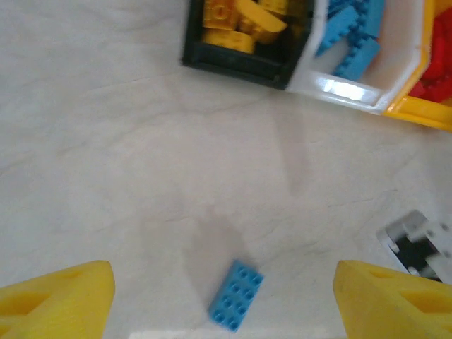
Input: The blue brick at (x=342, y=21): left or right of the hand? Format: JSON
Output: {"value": "right"}
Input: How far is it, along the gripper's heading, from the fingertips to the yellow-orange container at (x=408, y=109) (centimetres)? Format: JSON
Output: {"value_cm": 25.5}
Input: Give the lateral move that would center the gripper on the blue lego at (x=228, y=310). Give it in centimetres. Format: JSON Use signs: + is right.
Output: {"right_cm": 0.6}
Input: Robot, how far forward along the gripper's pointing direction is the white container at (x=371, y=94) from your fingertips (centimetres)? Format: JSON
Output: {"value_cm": 25.0}
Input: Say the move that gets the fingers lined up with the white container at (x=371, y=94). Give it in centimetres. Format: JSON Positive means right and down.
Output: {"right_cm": 16.9, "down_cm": -1.2}
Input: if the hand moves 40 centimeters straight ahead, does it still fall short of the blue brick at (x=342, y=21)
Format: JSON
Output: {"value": false}
